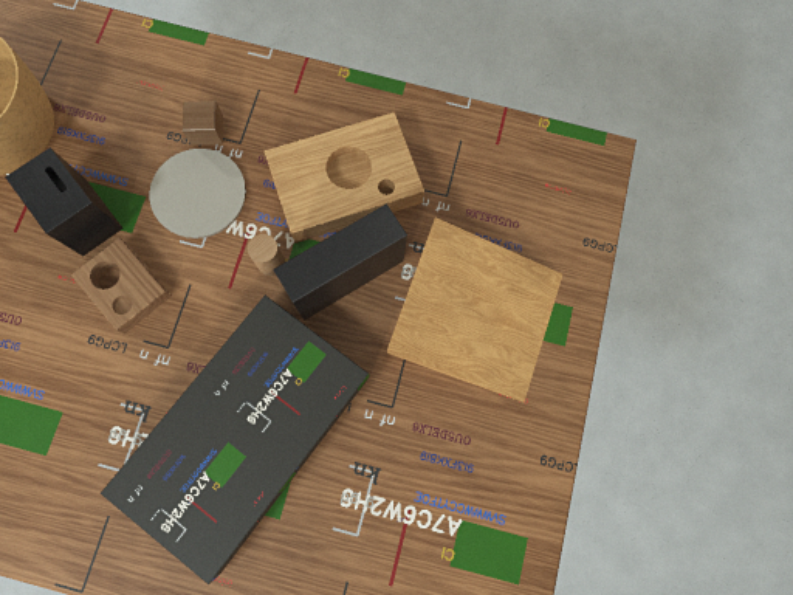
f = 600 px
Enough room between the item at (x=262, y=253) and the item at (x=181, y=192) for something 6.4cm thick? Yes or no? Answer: No
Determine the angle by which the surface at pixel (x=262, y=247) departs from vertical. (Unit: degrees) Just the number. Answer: 90
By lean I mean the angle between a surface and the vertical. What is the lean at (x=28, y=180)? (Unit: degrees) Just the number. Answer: 90
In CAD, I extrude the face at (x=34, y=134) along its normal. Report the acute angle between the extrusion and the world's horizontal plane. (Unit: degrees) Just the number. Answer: 7
